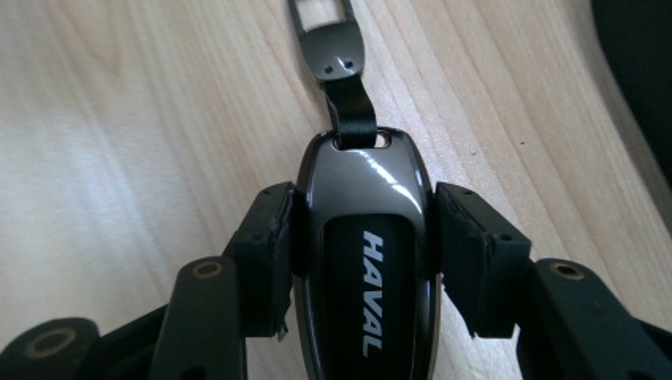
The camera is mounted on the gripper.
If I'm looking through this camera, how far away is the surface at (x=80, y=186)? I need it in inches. Roughly 4.7 in from the viewpoint.
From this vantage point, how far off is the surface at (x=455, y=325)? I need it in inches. That's 4.7 in.
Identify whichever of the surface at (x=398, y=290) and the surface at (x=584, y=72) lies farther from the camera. the surface at (x=584, y=72)
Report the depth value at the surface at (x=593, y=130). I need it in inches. Roughly 4.9 in.
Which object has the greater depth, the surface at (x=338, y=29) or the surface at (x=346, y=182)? I think the surface at (x=338, y=29).
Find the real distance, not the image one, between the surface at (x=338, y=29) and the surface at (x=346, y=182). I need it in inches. About 2.5 in, straight-line.
